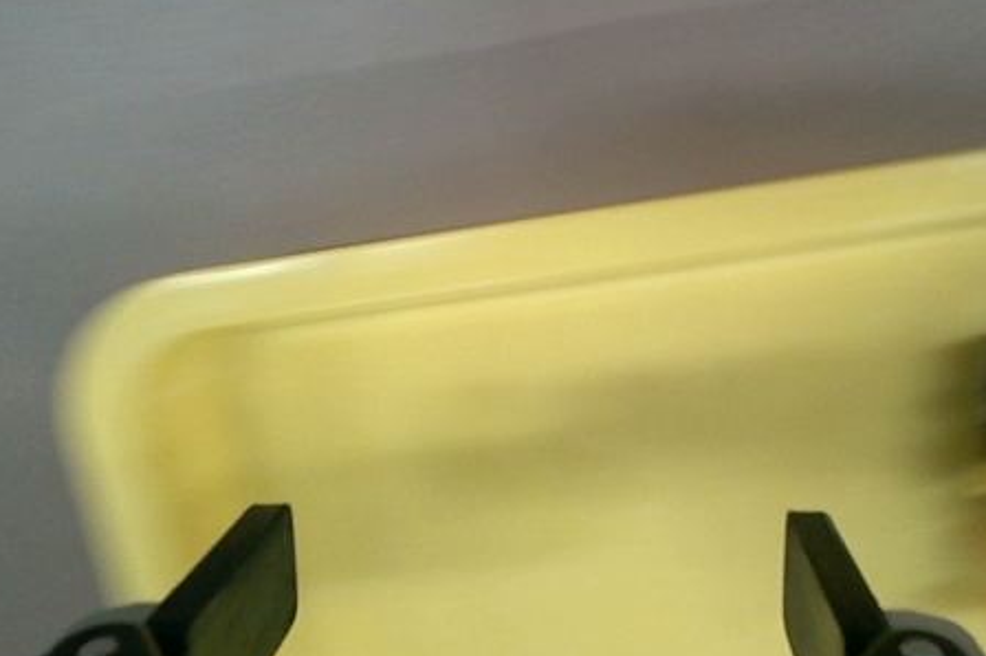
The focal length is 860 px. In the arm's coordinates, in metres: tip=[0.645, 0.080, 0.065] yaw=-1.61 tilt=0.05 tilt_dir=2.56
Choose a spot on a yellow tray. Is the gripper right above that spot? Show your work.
Yellow tray: pixel (542, 434)
Going straight down, the gripper lands at: (568, 403)
Offset right in the picture ~ -0.008 m
Offset up in the picture ~ -0.009 m
Picture right, in the arm's axes = (cos(yaw), sin(yaw)) = (cos(-1.61), sin(-1.61)) = (-0.039, -0.999)
Picture up, in the arm's axes = (-sin(yaw), cos(yaw)) = (0.999, -0.039)
Move = offset right * picture right + offset up * picture up = -0.008 * (-0.039, -0.999) + (-0.009) * (0.999, -0.039) = (-0.009, 0.008) m
Goal = tip + move = (0.645, 0.080) + (-0.009, 0.008) = (0.636, 0.088) m
Length of the move = sqrt((-0.009)**2 + 0.008**2) = 0.012 m
Lined up (within 0.02 m)? 0.012 < 0.02, so yes
